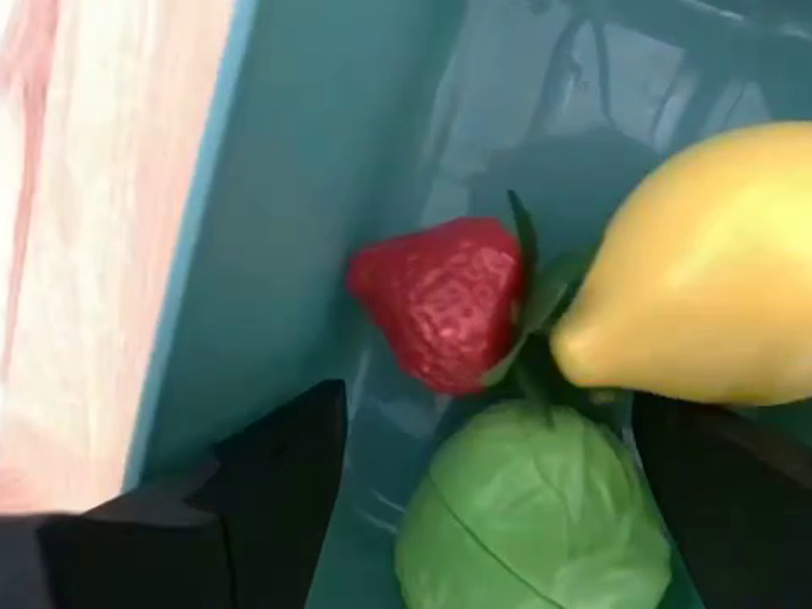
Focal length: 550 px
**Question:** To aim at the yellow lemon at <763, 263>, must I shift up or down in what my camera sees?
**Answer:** Up

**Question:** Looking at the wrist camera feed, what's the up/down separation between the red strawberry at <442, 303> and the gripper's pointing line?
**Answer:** Up by 2.4 centimetres

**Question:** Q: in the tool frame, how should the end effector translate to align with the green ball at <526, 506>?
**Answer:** Right by 0.4 centimetres; down by 0.2 centimetres

